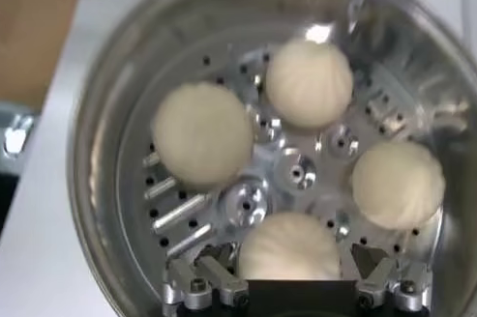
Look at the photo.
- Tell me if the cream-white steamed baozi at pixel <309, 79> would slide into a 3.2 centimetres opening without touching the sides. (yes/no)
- no
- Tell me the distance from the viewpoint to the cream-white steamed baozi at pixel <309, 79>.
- Depth: 24.7 centimetres.
